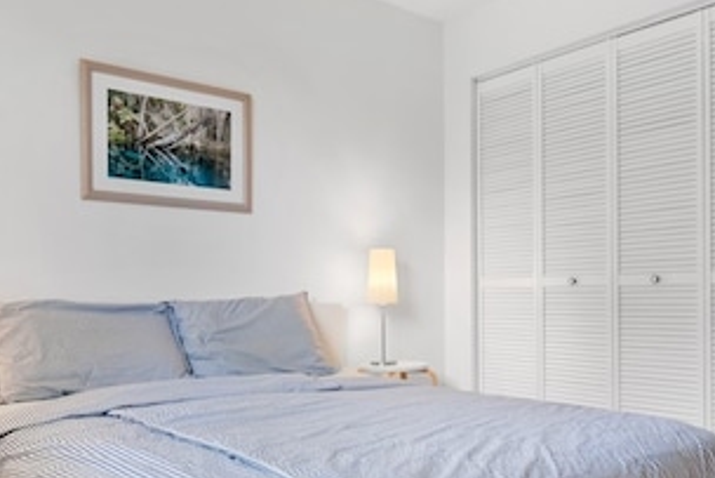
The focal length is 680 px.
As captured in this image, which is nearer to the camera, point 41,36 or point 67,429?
point 67,429

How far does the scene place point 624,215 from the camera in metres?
3.41

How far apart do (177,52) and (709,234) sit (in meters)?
2.71

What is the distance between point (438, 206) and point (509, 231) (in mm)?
564

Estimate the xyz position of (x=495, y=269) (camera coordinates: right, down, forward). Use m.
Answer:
(0.89, 0.20, 4.18)

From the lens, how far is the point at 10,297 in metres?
3.07

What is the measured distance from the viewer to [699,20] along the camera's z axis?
3076 mm

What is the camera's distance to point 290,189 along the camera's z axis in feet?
12.7

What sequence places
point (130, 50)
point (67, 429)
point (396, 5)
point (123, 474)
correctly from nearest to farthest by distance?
point (123, 474) < point (67, 429) < point (130, 50) < point (396, 5)

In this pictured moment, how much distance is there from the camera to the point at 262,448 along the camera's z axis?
157 cm

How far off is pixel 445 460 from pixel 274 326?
1870mm

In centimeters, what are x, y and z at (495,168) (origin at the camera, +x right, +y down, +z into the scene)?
(89, -44, 422)

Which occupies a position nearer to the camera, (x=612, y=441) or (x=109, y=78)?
(x=612, y=441)

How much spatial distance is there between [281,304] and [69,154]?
1.12 m

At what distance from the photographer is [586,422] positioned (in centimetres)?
179

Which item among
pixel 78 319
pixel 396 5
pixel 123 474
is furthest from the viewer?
pixel 396 5

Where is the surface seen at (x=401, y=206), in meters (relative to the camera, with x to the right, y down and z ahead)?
(0.30, -0.20, 4.28)

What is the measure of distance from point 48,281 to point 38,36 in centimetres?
105

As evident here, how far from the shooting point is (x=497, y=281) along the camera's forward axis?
416 cm

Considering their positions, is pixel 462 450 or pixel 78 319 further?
pixel 78 319

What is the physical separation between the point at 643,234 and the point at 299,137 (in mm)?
1941

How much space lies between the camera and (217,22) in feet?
12.1

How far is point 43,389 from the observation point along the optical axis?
8.75ft
